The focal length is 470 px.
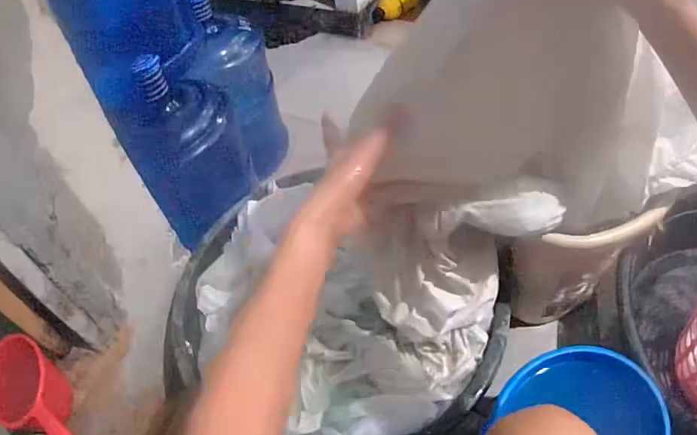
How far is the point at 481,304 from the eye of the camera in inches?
24.90

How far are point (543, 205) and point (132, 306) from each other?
65.8 centimetres

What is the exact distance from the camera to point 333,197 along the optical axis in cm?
38.6

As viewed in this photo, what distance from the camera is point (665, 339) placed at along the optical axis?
0.747 meters

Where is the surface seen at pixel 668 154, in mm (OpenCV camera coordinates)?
(379, -72, 455)

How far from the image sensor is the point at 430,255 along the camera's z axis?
0.569m

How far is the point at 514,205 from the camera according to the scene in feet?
1.525

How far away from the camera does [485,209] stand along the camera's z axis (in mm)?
476

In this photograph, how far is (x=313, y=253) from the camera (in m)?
0.371

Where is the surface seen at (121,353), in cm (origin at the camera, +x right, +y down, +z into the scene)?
(-40.3, 23.9, 72.1)

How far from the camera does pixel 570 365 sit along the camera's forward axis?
1.808ft

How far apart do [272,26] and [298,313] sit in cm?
144.8

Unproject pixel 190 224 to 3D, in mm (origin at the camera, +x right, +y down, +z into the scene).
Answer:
(-300, 16, 844)

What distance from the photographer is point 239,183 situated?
2.925ft
